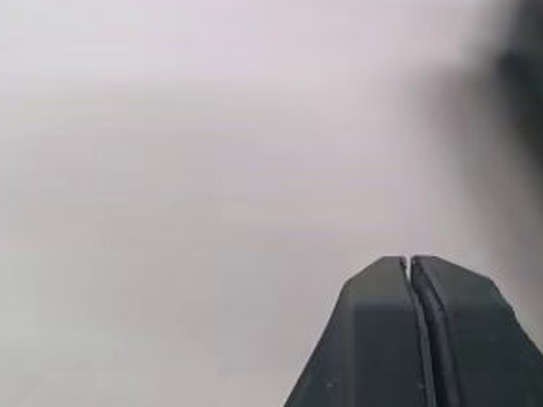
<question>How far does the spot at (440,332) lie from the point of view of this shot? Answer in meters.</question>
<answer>Estimated at 0.069 m.</answer>
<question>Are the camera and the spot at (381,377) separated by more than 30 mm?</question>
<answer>Yes</answer>
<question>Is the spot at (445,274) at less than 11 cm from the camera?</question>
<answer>Yes</answer>
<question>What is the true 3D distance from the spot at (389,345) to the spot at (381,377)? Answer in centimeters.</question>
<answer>0.4 cm</answer>
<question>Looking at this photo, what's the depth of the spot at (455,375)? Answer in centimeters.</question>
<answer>Roughly 6.4 cm.</answer>
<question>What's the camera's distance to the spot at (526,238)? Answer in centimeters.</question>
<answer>Looks like 14.5 cm.</answer>
